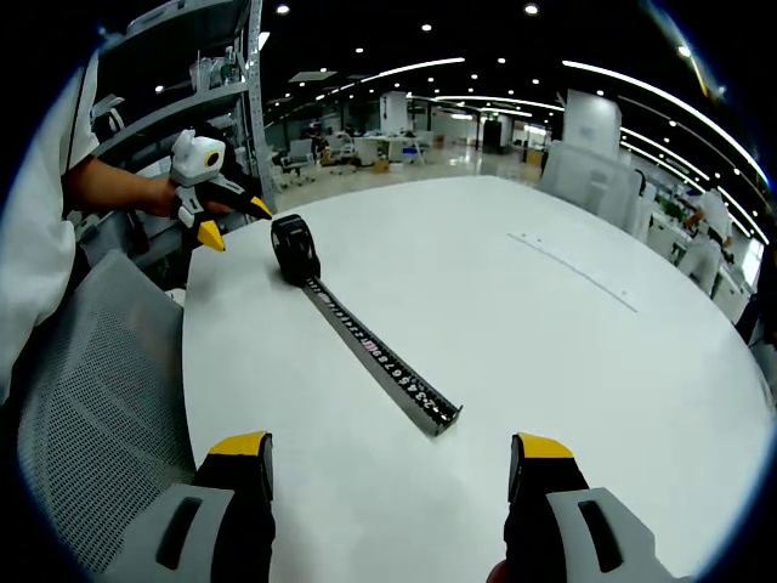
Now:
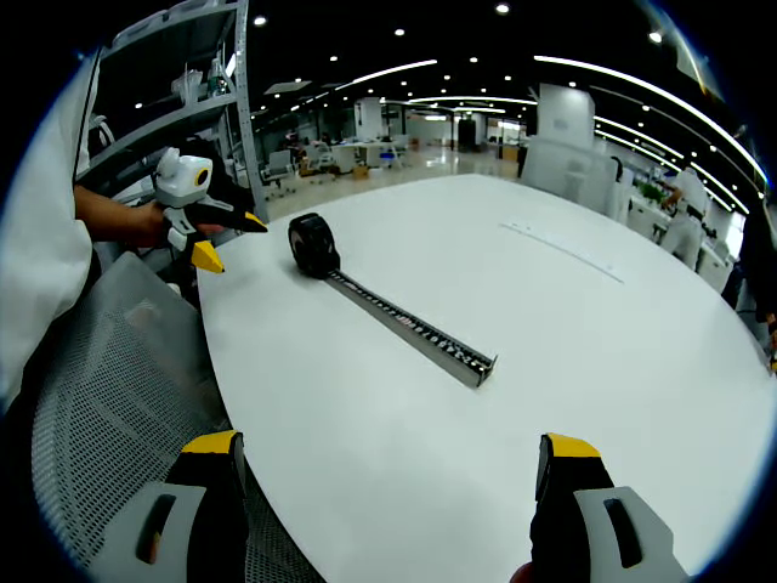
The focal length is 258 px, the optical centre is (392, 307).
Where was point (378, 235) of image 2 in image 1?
[371, 238]
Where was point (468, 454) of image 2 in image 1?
[404, 513]
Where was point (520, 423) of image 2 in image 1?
[474, 487]
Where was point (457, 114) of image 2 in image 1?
[483, 115]
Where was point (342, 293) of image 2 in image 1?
[316, 304]
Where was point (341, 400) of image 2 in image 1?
[285, 428]
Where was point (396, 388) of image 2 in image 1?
[343, 424]
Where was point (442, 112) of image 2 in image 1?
[469, 111]
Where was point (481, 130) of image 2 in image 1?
[507, 132]
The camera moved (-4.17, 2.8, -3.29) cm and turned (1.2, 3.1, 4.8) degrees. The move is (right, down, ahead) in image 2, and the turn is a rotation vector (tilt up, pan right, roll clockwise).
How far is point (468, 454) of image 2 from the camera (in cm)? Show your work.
Match in image 1: (404, 513)
Lens distortion: too large to triangulate
Estimated depth ≈ 15.6 cm
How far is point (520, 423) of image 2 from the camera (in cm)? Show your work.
Match in image 1: (474, 487)
Lens distortion: too large to triangulate
Estimated depth ≈ 16.8 cm
